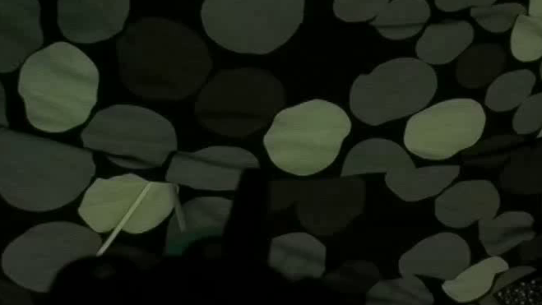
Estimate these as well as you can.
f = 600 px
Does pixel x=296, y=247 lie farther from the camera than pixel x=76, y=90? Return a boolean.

True

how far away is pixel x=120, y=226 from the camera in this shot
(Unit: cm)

62.1 centimeters.

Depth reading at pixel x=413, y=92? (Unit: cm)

58.7 centimeters.

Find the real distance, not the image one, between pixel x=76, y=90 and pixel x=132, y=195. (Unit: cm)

11.6 centimeters.

